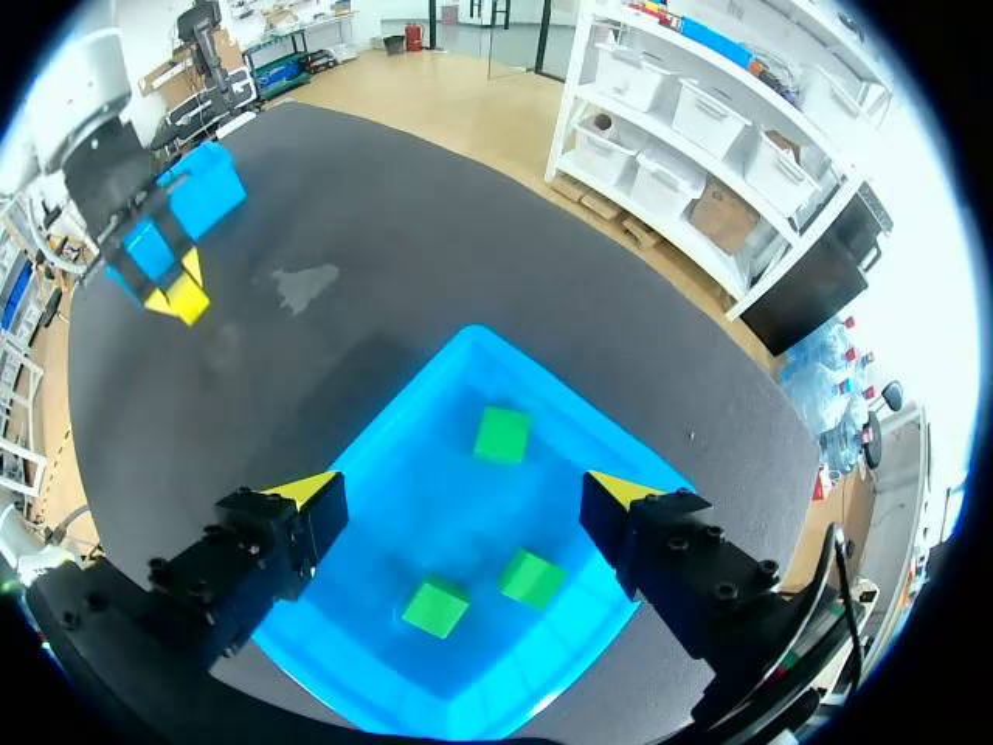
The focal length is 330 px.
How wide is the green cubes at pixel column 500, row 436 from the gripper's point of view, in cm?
around 3.1 cm
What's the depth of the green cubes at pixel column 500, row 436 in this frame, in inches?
around 7.7 in
